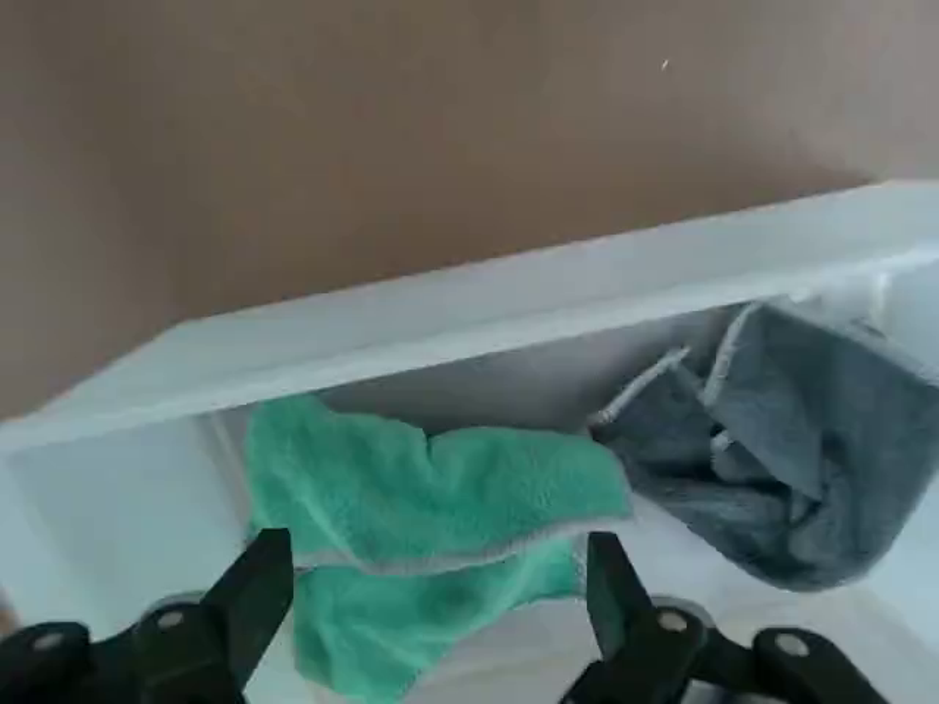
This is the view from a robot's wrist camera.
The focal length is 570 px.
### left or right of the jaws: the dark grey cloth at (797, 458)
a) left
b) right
b

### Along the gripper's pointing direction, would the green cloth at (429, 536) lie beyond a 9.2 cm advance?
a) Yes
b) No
b

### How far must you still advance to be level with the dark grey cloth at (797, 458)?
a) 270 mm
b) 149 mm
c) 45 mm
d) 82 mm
d

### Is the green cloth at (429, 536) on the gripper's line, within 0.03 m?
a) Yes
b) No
a

